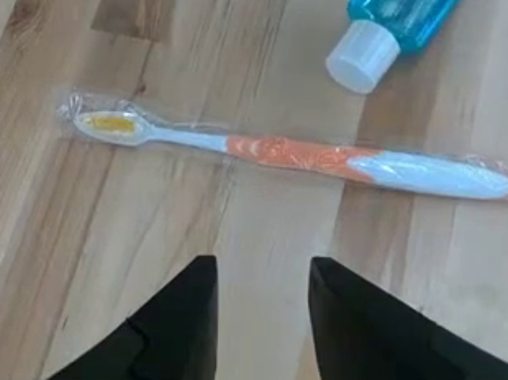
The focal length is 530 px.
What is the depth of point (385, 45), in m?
0.210
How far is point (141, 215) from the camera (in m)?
0.224
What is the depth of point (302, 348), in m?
0.201
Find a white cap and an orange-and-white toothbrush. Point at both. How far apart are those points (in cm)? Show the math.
White cap: pixel (364, 54), depth ≈ 20.9 cm
Orange-and-white toothbrush: pixel (418, 174), depth ≈ 20.2 cm
Offset in the image plane ≈ 5.1 cm
Depth offset = 20.9 - 20.2 = 0.7 cm
Total distance = sqrt(offset in the image plane^2 + depth offset^2) = sqrt(5.1^2 + 0.7^2) = 5.1 cm
